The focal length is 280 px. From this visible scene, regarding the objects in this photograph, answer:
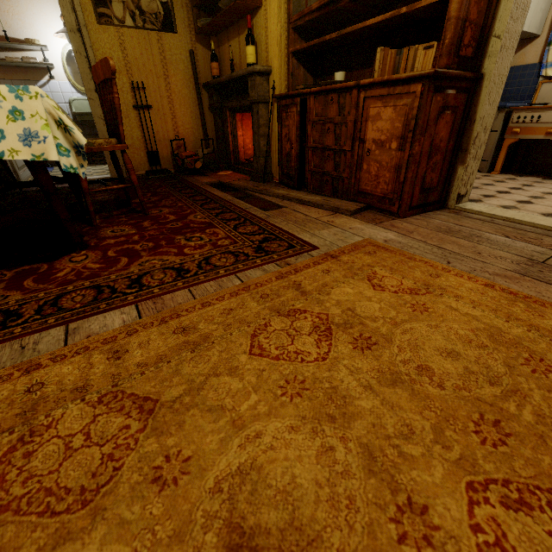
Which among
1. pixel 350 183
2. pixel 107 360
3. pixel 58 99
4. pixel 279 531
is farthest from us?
pixel 58 99

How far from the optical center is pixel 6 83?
4961 mm

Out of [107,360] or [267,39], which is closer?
[107,360]

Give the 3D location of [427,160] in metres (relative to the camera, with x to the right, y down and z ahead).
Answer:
(1.13, -0.86, 2.05)

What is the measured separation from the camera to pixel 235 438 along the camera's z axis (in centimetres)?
68

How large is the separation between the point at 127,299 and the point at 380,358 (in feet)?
3.56

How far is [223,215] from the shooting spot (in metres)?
2.35

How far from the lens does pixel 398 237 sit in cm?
184

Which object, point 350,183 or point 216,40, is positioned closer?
point 350,183

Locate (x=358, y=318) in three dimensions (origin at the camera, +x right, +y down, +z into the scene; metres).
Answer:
(0.32, 0.17, 1.08)

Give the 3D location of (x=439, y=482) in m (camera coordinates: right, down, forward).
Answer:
(0.35, 0.44, 0.59)

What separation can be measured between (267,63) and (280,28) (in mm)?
329

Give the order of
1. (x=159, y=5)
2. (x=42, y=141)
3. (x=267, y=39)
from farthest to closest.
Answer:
(x=159, y=5) → (x=267, y=39) → (x=42, y=141)

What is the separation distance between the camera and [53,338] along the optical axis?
1.05 metres

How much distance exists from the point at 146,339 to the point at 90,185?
3578 mm

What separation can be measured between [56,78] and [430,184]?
693 centimetres

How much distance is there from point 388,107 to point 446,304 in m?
1.62

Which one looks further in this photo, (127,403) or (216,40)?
(216,40)

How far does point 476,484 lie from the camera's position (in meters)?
0.59

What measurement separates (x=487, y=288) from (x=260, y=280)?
3.40 ft

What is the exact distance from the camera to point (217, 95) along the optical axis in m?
4.17

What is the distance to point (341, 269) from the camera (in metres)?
1.44

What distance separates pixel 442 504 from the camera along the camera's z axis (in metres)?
0.56
